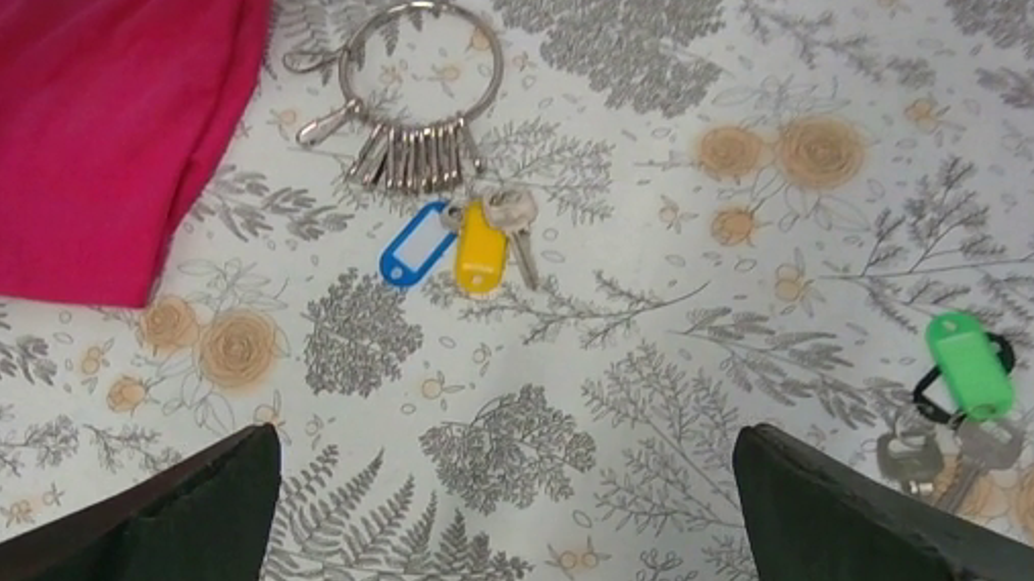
A robot computes the horizontal offset from the green-tagged key near [965, 353] to the yellow-tagged key near [480, 249] in image pixels, with x increasing rightward. Is that offset negative or positive?
Answer:
Negative
Suppose the robot picks up the green-tagged key near [965, 353], then the yellow-tagged key near [480, 249]. Which way does its hand move between the picks, right or left?
Answer:
Left
Suppose you tipped the photo onto its side so its top edge faced right. Which of the green-tagged key near [965, 353] or the yellow-tagged key near [480, 249] would sit nearer the left edge?
Answer:
The green-tagged key
If y counts upward from the bottom of the image, does min(y of the yellow-tagged key near [480, 249], y of the green-tagged key near [965, 353]) equal the y of the yellow-tagged key near [480, 249]?
Answer:
No
